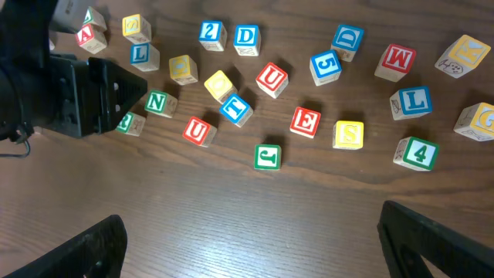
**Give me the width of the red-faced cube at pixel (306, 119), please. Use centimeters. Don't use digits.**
three centimetres

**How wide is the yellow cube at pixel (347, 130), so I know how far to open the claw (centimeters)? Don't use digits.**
three centimetres

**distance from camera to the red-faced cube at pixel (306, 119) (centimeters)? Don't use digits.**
thirty centimetres

